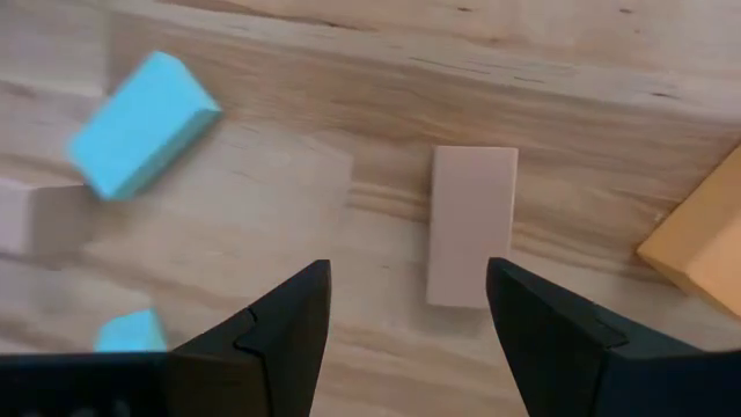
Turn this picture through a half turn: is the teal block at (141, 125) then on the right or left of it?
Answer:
Right
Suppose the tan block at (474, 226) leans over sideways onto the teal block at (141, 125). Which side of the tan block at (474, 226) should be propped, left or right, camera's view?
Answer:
Left
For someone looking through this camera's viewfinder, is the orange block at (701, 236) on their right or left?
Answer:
Right
